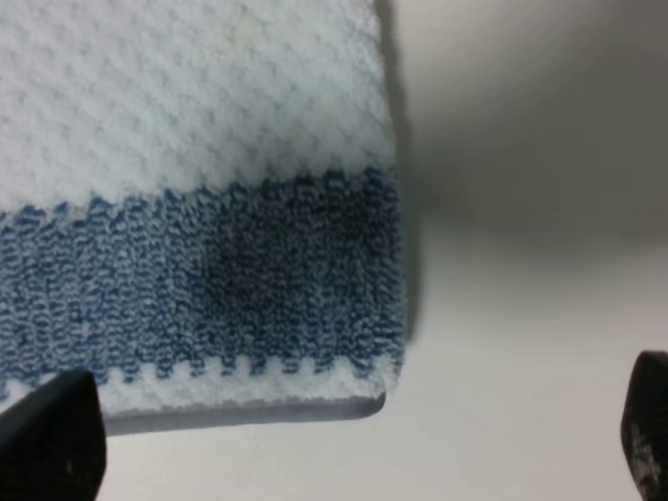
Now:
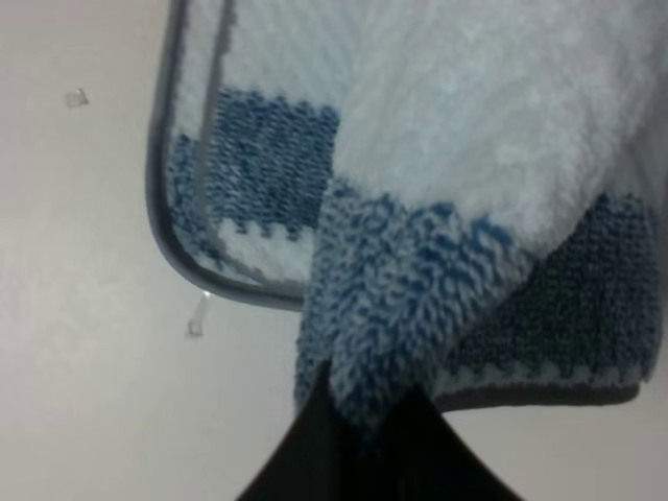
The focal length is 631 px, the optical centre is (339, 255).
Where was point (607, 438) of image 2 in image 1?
[457, 352]
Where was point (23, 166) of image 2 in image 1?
out of view
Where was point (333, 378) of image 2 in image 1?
on the gripper
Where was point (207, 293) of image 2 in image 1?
out of view
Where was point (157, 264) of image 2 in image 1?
out of view
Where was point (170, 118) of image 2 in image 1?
out of view
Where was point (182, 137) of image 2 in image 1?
out of view
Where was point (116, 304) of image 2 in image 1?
out of view
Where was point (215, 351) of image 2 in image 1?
out of view
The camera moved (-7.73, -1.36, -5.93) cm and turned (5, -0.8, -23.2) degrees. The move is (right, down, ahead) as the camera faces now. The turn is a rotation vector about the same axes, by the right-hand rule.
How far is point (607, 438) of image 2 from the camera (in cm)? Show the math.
Match in image 1: (457, 352)
Lens distortion: small
With the camera's turn undone = (457, 352) rotated by (-5, 0.8, 23.2) degrees = (408, 450)
Shift in x = 408 - 607 = -199 px
Pixels from centre = 408 - 339 = 69 px
Depth = (focal length * move right - pixels from centre * move ahead) / shift = (631 * (-7.73) - 69 * (-5.93)) / (-199) = (-4877.63 - (-409.17)) / (-199) = -4468.46 / (-199) = 22.5 cm
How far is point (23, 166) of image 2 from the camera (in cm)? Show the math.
Match in image 1: out of view, so can't triangulate
Estimated depth ~ 21.4 cm
